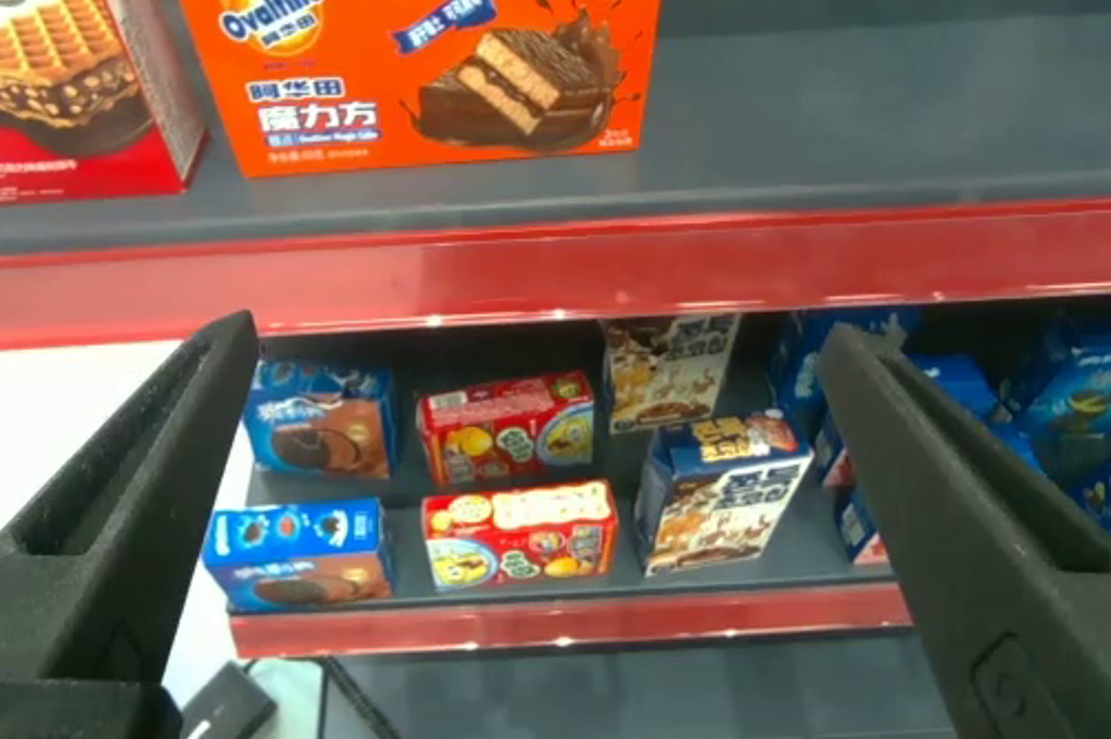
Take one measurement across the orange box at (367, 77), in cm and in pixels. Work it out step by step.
Physical size: about 16.9 cm
Opposite edges: (209, 77), (649, 77)
Size in pixels = 649 - 209 = 440 px
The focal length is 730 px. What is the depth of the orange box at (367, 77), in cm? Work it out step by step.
Distance from the camera = focal length * physical size / size in pixels = 730 * 16.9 / 440 = 28.0 cm
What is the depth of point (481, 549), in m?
0.553
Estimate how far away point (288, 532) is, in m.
0.538
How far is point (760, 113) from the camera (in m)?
0.333
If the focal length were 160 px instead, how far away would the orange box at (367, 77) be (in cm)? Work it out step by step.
Distance from the camera = focal length * physical size / size in pixels = 160 * 16.9 / 440 = 6.1 cm
